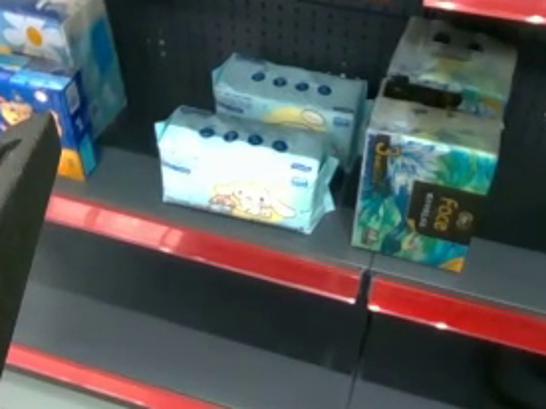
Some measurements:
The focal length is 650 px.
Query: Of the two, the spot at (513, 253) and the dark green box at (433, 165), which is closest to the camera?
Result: dark green box at (433, 165)
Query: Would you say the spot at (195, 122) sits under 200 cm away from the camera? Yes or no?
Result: Yes
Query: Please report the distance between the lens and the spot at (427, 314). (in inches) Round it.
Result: 30
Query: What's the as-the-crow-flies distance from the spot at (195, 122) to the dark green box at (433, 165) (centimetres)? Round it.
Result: 30
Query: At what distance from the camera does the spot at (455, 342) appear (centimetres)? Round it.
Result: 112
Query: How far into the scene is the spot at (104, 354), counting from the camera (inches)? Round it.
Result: 43
